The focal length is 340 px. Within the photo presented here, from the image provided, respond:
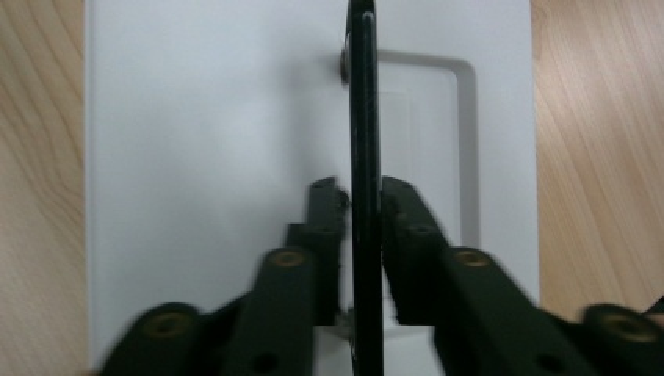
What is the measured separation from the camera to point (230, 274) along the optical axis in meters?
0.11

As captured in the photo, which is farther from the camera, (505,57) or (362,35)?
(505,57)

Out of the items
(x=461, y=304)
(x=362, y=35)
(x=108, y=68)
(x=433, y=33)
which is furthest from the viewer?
(x=433, y=33)

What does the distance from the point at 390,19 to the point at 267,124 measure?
0.06 metres

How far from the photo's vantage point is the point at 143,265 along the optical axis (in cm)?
10.6

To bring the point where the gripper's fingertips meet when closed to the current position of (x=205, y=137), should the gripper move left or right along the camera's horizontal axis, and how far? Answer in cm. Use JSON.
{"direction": "left", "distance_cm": 5.0}

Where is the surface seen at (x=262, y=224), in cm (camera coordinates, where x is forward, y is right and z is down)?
(11.8, -2.4, 1.3)

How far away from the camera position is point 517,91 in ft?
0.49

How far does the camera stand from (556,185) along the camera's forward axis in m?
0.19

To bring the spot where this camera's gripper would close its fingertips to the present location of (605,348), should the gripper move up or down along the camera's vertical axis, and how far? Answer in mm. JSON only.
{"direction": "down", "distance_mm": 18}

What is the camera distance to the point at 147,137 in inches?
4.24

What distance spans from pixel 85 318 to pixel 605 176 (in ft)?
0.89

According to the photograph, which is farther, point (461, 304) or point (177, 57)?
point (177, 57)

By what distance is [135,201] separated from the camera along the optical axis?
0.349 ft

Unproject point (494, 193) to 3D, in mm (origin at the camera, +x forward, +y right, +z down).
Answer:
(145, 69, 3)

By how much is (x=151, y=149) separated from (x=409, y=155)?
9.4cm

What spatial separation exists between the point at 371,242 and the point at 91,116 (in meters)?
0.09

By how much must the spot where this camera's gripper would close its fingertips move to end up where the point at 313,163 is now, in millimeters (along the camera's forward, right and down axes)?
(11, -15, -15)

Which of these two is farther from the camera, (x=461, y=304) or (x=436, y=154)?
(x=436, y=154)

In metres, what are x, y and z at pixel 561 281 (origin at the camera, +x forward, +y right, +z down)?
(0.190, 0.129, 0.053)

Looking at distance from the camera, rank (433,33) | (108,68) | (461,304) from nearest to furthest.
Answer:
(461,304) < (108,68) < (433,33)

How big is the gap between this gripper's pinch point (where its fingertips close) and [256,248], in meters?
0.04

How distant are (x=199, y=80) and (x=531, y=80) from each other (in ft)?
0.46

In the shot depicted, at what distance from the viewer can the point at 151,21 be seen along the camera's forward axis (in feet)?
0.36

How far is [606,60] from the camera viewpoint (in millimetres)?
203

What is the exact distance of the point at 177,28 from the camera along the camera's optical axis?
11.1 cm
